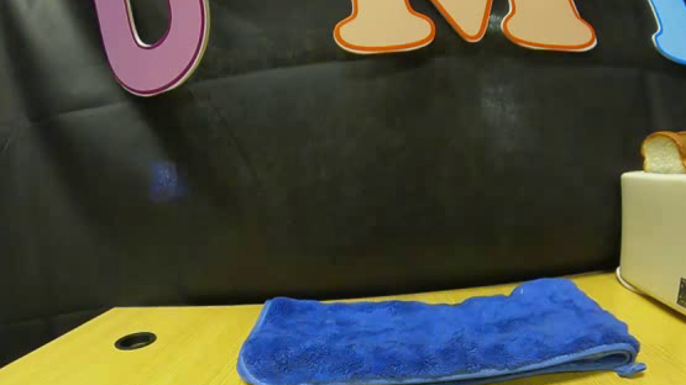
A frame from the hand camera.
Measure the folded blue towel at (x=438, y=331) to the surface at (x=339, y=365), straight line. Give it in inches.
roughly 3.5 inches

How much extra distance from the camera does the surface at (x=424, y=220) have compared with the surface at (x=339, y=365) (inches)?
roughly 8.6 inches

How distant is the surface at (x=382, y=247) from the surface at (x=12, y=317) (inches)?
roughly 24.2 inches

Is the folded blue towel at (x=438, y=331) less than 20 inches out from the lens?
yes

If you stretched a string from the surface at (x=624, y=330) straight to the surface at (x=495, y=222), how long would it be (inches)?
roughly 9.5 inches

What is the distance between the camera and the surface at (x=495, y=222) (inches)?
roughly 18.4 inches

How far away does the surface at (x=624, y=330) sit from the point where this was shot (inches)?
roughly 9.5 inches

what is distance between the surface at (x=292, y=332) and the surface at (x=424, y=220)
Give it in inches.
roughly 9.1 inches

